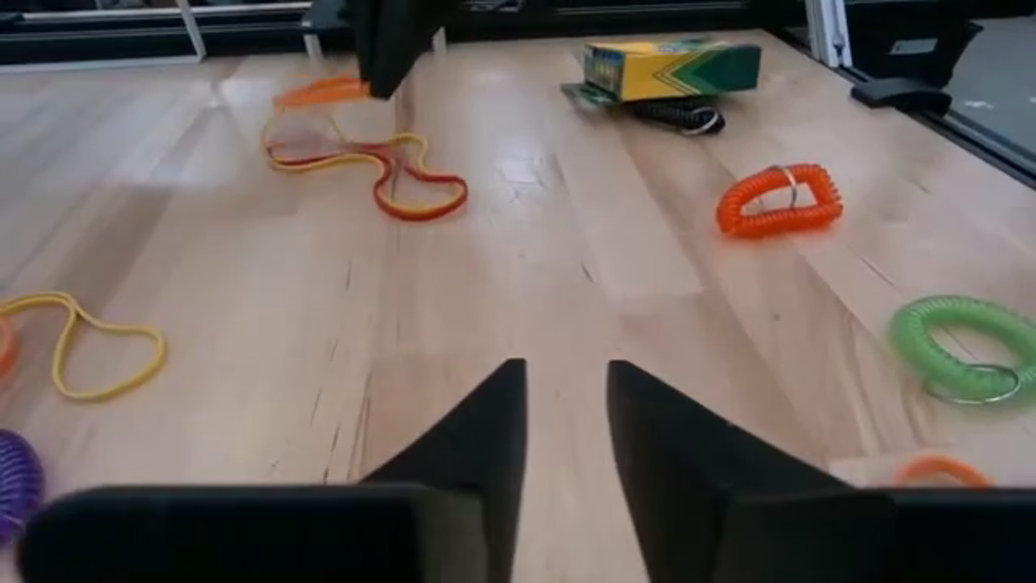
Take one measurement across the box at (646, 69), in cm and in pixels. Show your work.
Physical size ≈ 11.3 cm
Opposite edges: (585, 72), (758, 66)
Size in pixels = sqrt((758 - 585)^2 + (72 - 66)^2) = 173 px
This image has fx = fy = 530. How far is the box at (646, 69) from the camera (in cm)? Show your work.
Distance from the camera = focal length * physical size / size in pixels = 530 * 11.3 / 173 = 34.6 cm
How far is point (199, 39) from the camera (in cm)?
43.8
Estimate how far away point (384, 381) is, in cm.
18.1
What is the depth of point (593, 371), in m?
0.183
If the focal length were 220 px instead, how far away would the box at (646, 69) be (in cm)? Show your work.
Distance from the camera = focal length * physical size / size in pixels = 220 * 11.3 / 173 = 14.4 cm
